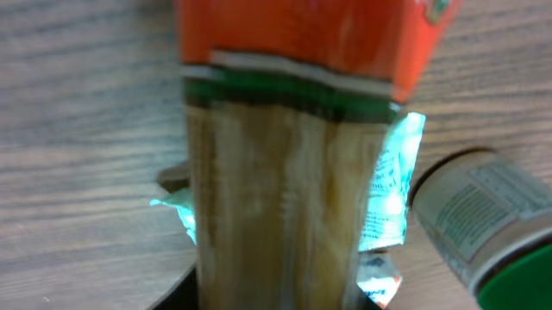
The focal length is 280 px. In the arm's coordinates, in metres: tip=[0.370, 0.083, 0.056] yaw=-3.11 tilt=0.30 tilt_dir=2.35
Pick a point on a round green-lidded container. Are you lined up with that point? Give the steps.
Round green-lidded container: at (481, 202)
Spot straight below the gripper: (249, 153)
Gap right in the picture ≈ 0.112 m
Gap up in the picture ≈ -0.019 m
Picture right, in the arm's axes = (cos(yaw), sin(yaw)) = (cos(-3.11), sin(-3.11)) = (-1.000, -0.032)
Picture up, in the arm's axes = (-sin(yaw), cos(yaw)) = (0.032, -1.000)
Move = gap right * picture right + gap up * picture up = 0.112 * (-1.000, -0.032) + (-0.019) * (0.032, -1.000) = (-0.113, 0.015) m
Target = tip + move = (0.370, 0.083) + (-0.113, 0.015) = (0.257, 0.098) m
Distance to move = sqrt((-0.113)^2 + 0.015^2) = 0.114 m
Lined up (within 0.02 m)? 0.114 >= 0.02, so no
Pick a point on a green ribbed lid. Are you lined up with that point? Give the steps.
Green ribbed lid: at (518, 288)
Spot straight below the gripper: (249, 153)
Gap right in the picture ≈ 0.105 m
Gap up in the picture ≈ -0.033 m
Picture right, in the arm's axes = (cos(yaw), sin(yaw)) = (cos(-3.11), sin(-3.11)) = (-1.000, -0.032)
Picture up, in the arm's axes = (-sin(yaw), cos(yaw)) = (0.032, -1.000)
Move = gap right * picture right + gap up * picture up = 0.105 * (-1.000, -0.032) + (-0.033) * (0.032, -1.000) = (-0.106, 0.030) m
Target = tip + move = (0.370, 0.083) + (-0.106, 0.030) = (0.264, 0.113) m
Distance to move = sqrt((-0.106)^2 + 0.030^2) = 0.110 m
Lined up (within 0.02 m)? 0.110 >= 0.02, so no
